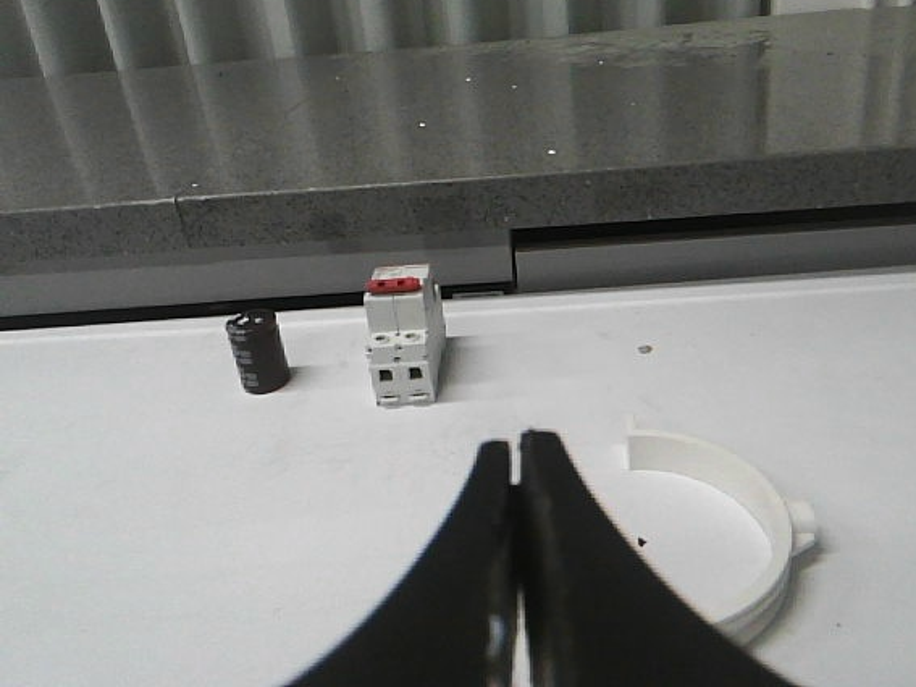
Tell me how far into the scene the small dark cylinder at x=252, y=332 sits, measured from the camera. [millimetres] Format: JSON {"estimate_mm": 482}
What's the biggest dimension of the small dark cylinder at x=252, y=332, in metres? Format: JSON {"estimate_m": 0.052}
